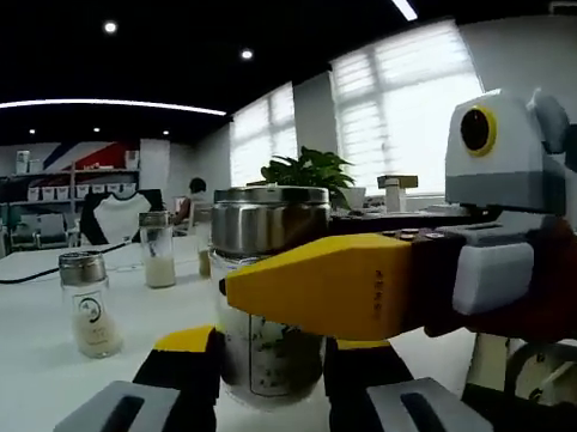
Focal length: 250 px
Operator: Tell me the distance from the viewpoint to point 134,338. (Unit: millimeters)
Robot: Point 134,338 sits about 187mm away.
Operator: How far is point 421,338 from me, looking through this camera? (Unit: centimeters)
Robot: Approximately 17.7cm.
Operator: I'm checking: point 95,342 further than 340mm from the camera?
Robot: Nope.
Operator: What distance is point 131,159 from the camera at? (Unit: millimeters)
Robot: The depth is 4230mm.
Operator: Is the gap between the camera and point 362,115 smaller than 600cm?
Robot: Yep.
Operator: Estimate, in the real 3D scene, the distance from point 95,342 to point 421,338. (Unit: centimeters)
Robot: Roughly 27.4cm in a straight line.
